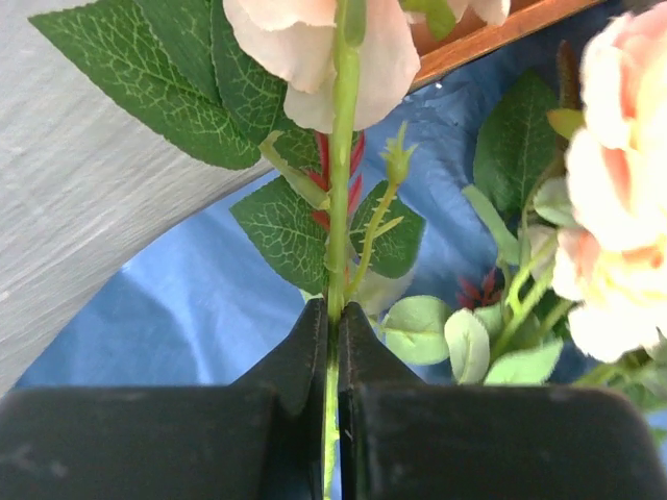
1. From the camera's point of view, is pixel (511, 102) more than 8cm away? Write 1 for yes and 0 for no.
1
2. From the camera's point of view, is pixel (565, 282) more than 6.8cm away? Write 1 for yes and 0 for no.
1
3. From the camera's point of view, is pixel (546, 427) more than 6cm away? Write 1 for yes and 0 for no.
0
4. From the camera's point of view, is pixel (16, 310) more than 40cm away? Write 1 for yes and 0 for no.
0
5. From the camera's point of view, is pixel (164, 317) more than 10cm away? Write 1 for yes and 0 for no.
1
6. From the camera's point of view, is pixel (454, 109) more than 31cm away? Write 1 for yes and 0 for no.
0
